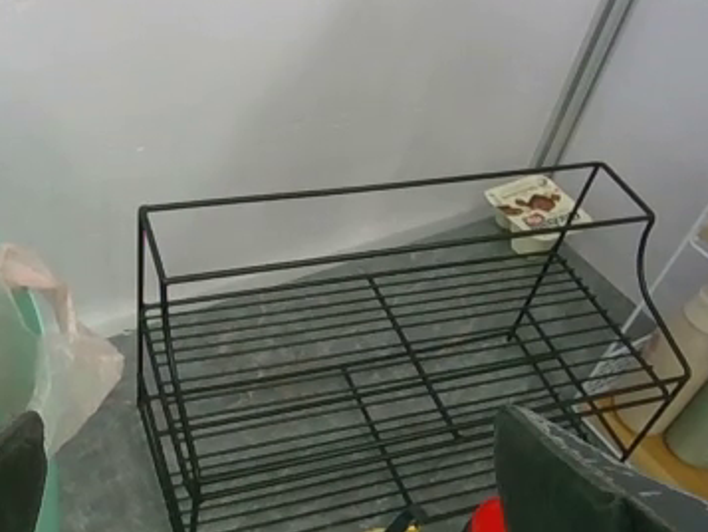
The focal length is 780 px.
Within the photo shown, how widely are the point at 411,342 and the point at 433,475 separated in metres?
0.174

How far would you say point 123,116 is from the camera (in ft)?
2.235

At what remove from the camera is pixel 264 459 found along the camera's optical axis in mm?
720

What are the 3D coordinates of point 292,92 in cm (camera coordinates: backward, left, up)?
(-78.1, 6.2, 17.0)

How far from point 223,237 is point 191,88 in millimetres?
196

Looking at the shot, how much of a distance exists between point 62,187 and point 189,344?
0.214 meters

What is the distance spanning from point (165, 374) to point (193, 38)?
0.323 metres

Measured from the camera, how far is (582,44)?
100.4 centimetres

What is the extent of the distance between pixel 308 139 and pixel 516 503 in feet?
2.375

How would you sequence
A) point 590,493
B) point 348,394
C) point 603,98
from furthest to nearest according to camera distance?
point 603,98
point 348,394
point 590,493

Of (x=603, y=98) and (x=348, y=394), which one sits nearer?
(x=348, y=394)

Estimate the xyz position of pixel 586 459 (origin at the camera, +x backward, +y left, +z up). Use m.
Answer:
(-0.116, -0.034, -0.028)

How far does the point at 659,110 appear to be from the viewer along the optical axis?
97.3cm

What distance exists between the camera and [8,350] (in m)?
0.492

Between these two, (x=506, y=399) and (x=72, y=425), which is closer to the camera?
(x=72, y=425)

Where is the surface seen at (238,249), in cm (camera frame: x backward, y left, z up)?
(-88.1, 13.2, 1.8)

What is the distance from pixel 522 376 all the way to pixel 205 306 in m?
0.358

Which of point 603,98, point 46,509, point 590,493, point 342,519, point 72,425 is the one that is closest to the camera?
point 590,493

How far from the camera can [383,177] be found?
949mm

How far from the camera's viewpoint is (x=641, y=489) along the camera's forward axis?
104mm

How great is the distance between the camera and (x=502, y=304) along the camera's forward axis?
95.4cm

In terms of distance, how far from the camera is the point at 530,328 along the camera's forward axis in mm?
932

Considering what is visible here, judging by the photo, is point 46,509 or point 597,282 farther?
point 597,282
